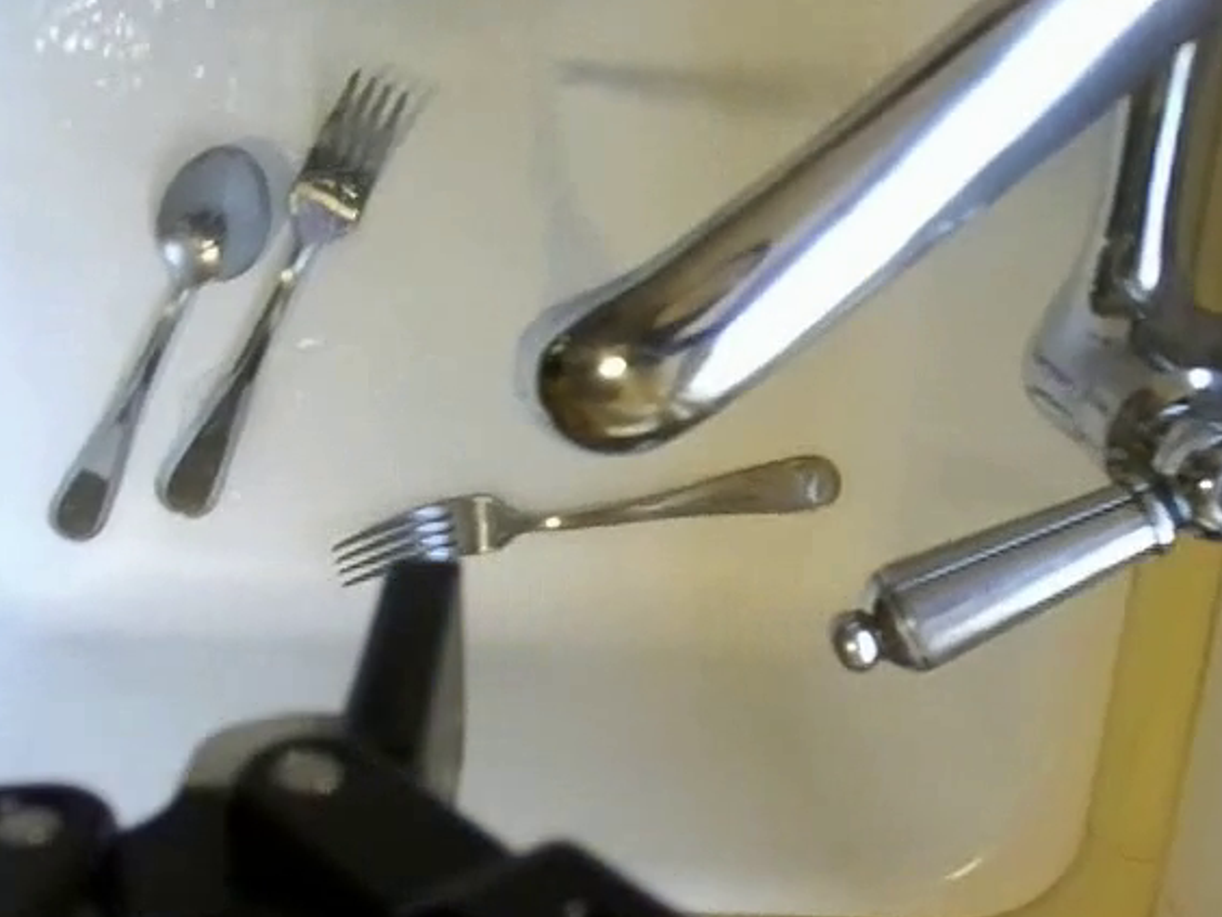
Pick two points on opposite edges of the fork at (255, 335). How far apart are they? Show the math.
Actual size ≈ 20.2 cm
Opposite edges: (169, 505), (386, 81)
Size in the image = √((386 - 169)² + (505 - 81)²) = 476 px
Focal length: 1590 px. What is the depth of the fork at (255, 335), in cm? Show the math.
Distance = focal length × actual size / size in the image = 1590 × 20.2 / 476 = 67.5 cm
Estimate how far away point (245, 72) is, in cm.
60.8
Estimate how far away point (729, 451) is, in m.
0.669
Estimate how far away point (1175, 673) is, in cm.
51.0
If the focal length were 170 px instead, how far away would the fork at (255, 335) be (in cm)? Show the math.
Distance = focal length × actual size / size in the image = 170 × 20.2 / 476 = 7.2 cm
